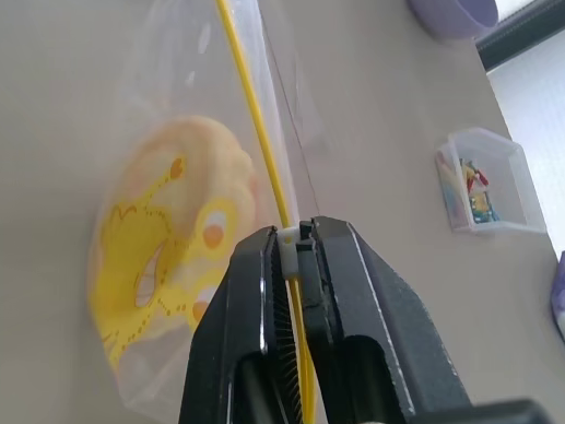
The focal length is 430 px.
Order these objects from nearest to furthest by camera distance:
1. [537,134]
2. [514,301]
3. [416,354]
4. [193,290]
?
[416,354], [193,290], [514,301], [537,134]

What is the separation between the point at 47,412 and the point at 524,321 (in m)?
0.504

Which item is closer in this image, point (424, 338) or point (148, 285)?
point (424, 338)

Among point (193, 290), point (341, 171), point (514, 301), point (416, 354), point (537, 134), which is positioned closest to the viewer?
point (416, 354)

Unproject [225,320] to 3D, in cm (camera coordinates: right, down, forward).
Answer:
(-0.9, 1.8, 7.0)

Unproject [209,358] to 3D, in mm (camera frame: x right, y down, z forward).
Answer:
(-11, 22, 65)

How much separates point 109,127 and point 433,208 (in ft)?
1.139

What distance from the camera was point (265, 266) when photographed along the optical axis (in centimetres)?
8.0

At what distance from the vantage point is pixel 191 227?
0.157m

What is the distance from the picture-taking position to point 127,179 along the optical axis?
0.190 metres

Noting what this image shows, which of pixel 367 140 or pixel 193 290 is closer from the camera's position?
pixel 193 290

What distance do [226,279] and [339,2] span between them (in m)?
0.427

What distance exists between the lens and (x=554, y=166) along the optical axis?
825 mm

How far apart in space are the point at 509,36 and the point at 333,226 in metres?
0.913

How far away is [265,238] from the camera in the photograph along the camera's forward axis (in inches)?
3.61

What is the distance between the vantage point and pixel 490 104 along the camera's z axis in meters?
0.652

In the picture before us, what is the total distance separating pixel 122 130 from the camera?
226mm

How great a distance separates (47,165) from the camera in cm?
19.4

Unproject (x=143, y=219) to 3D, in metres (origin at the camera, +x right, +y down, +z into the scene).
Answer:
(-0.057, 0.003, 0.175)

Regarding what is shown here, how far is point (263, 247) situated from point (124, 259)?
0.106 m

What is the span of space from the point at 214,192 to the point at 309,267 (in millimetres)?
85

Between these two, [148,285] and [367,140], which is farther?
[367,140]

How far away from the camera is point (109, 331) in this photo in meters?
0.171
